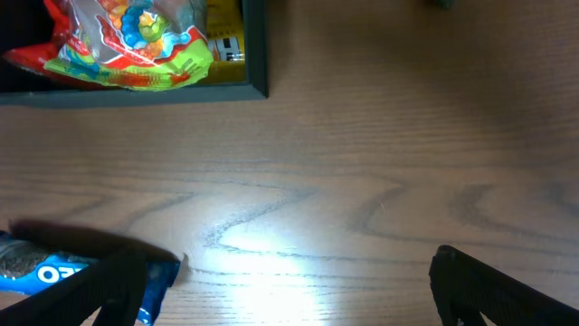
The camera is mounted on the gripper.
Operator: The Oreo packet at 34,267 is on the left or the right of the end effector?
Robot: left
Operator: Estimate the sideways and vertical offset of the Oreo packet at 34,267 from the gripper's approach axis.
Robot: 8.7 inches to the left and 4.6 inches down
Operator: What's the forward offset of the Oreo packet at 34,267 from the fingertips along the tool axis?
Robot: 4.7 inches
